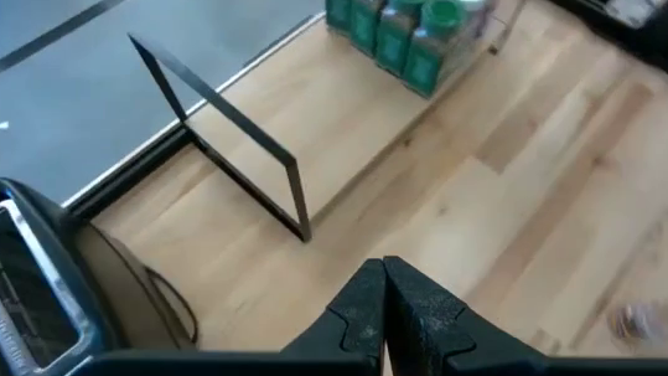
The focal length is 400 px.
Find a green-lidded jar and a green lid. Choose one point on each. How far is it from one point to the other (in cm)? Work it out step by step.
Green-lidded jar: at (392, 40), depth: about 45.2 cm
Green lid: at (441, 11), depth: about 40.4 cm
Gap in the image plane: about 4.5 cm
Depth gap = 45.2 - 40.4 = 4.8 cm
Distance = sqrt(gap in the image plane^2 + depth gap^2) = sqrt(4.5^2 + 4.8^2) = 6.6 cm
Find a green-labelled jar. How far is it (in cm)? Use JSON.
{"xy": [364, 29], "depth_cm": 47.9}
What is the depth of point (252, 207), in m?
0.476
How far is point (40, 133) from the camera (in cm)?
146.1
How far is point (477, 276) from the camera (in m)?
0.446
